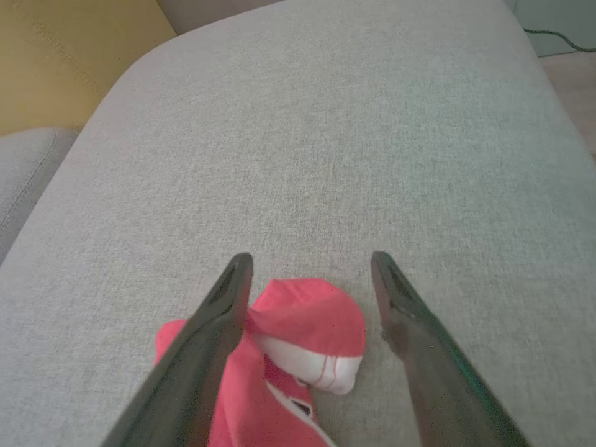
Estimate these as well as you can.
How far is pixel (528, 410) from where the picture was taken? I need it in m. About 0.111 m
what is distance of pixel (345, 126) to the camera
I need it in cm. About 21.6 cm
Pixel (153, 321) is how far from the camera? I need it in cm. About 17.0 cm
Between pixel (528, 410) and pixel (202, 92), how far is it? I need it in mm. About 329 mm
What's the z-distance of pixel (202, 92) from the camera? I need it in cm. About 29.9 cm
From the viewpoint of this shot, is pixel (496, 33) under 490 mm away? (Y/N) Y
